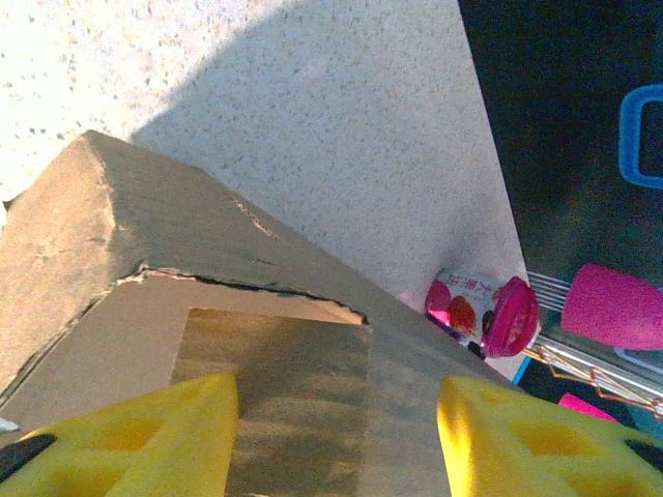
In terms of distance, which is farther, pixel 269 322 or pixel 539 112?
pixel 539 112

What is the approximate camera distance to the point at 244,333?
3.92 inches

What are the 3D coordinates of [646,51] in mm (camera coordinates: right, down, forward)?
(268, -167, 339)

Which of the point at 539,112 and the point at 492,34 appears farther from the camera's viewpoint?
the point at 539,112

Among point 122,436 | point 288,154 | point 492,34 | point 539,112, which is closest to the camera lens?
point 122,436

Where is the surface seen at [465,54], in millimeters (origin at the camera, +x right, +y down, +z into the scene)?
(146, -210, 434)

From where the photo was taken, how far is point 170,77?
0.245m

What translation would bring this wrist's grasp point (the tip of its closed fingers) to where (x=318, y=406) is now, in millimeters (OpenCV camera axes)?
(-4, 4, 3)

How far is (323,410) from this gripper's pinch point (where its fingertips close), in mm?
6

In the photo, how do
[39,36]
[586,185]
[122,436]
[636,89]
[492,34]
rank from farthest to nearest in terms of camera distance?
1. [586,185]
2. [492,34]
3. [636,89]
4. [39,36]
5. [122,436]

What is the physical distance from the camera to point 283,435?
0.092 metres

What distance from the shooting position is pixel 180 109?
254 mm

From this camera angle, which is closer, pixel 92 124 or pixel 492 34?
pixel 92 124

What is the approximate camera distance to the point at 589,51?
0.366 meters

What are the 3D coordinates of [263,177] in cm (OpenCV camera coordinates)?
(-5.2, -5.4, 30.9)

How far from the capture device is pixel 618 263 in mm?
568

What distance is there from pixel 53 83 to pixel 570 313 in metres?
0.500

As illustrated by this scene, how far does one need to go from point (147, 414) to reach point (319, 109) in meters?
0.293

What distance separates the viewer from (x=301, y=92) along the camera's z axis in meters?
0.310

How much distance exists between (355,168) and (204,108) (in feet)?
0.497

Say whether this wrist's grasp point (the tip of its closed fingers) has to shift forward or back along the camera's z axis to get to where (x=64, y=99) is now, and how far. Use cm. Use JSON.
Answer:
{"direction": "forward", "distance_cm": 12.0}

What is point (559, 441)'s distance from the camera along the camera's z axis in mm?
69

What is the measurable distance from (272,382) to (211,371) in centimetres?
1.5

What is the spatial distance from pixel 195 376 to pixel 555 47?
1.439ft

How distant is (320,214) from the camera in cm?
35.7

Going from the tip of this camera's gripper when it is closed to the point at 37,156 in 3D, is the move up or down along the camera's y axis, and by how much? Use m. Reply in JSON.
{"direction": "up", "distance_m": 0.083}

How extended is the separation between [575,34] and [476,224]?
25.1 cm
